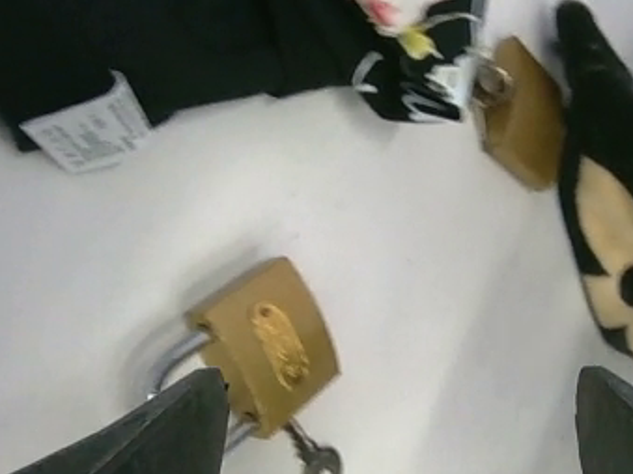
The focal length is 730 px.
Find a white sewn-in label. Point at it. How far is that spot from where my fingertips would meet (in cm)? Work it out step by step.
Where the fingertips would meet: pixel (399, 384), depth ≈ 14.9 cm
White sewn-in label: pixel (86, 124), depth ≈ 18.7 cm
Ahead = object depth − fingertip depth = 18.7 − 14.9 = 3.8 cm
Right of the fingertips ≈ -8.1 cm
Down from the fingertips ≈ -6.2 cm
Total distance = √(ahead² + right² + down²) = √(3.8² + (-8.1)² + (-6.2)²) = 10.9 cm
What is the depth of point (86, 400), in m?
0.202
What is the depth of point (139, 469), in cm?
10.0
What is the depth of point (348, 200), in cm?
28.8
